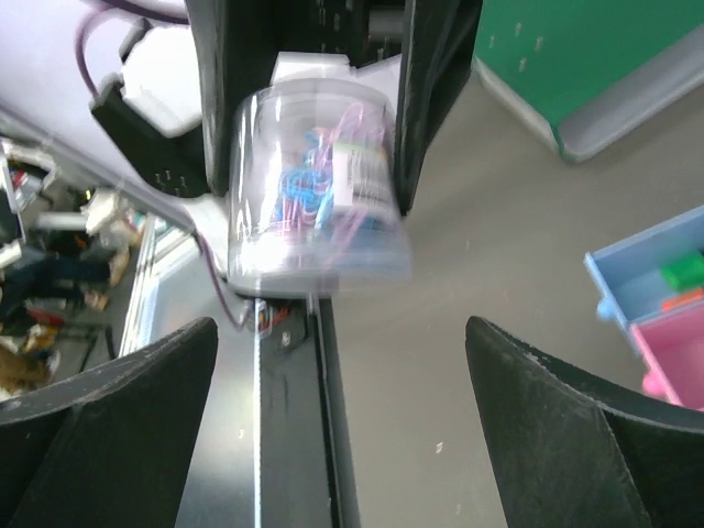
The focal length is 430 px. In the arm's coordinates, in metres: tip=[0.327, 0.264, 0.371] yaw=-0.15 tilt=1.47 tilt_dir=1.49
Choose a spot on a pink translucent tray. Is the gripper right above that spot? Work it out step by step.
Pink translucent tray: pixel (668, 340)
Spot straight below the gripper: (341, 326)
Error right in the image ≈ 0.114 m
Error up in the image ≈ 0.084 m (as if seen from straight overhead; perspective puts the point's pixel below the landing spot)
Image right, in the arm's axes = (cos(yaw), sin(yaw)) = (cos(-0.15), sin(-0.15)) = (0.989, -0.149)
Image up, in the arm's axes = (-sin(yaw), cos(yaw)) = (0.149, 0.989)
Move = error right × image right + error up × image up = 0.114 × (0.989, -0.149) + 0.084 × (0.149, 0.989) = (0.125, 0.066) m
New position = tip + move = (0.327, 0.264) + (0.125, 0.066) = (0.452, 0.330) m
Length of the move = √(0.125² + 0.066²) = 0.141 m
Lined up (within 0.02 m)? 0.141 ≥ 0.02, so no
